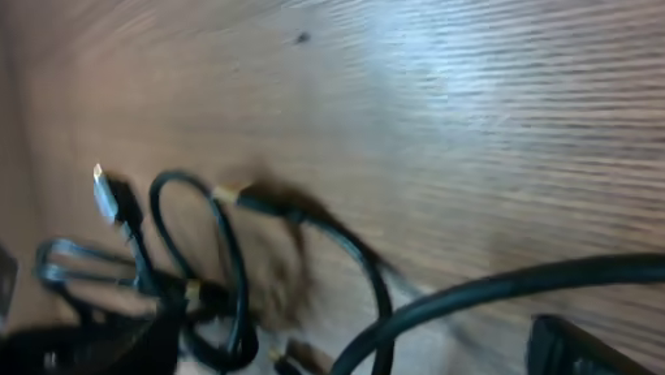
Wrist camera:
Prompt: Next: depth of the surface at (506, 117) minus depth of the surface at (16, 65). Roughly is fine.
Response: -468 mm

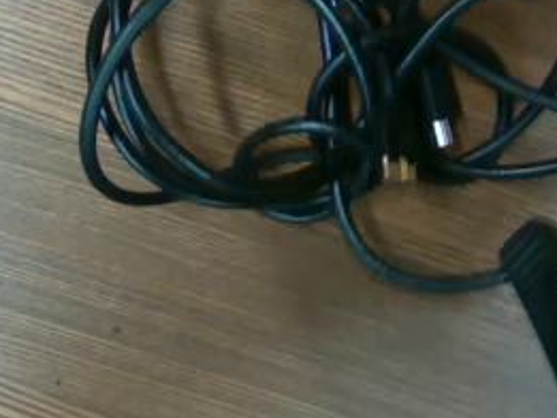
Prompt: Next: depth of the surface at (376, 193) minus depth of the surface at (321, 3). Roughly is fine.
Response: 42 mm

